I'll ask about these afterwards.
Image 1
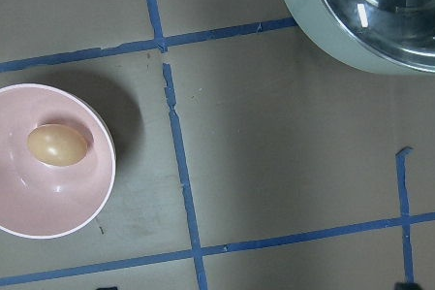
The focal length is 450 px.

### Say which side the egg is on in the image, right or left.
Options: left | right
left

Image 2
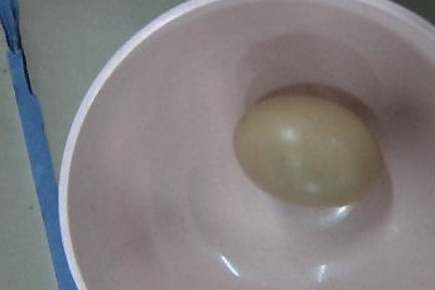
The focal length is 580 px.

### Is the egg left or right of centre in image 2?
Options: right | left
right

